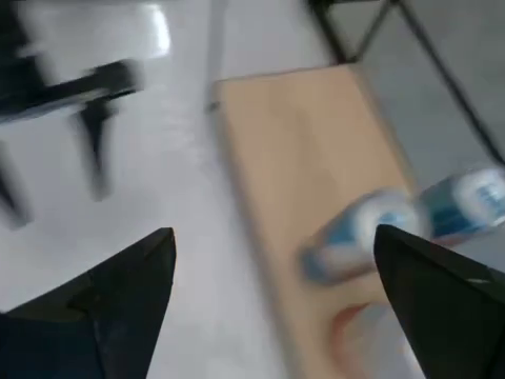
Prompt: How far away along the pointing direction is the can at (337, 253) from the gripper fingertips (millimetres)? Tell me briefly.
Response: 145 mm forward.

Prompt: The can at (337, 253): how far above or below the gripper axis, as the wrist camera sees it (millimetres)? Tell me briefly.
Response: 91 mm down.

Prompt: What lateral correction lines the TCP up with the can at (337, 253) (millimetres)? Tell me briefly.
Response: Probably 66 mm to the right.

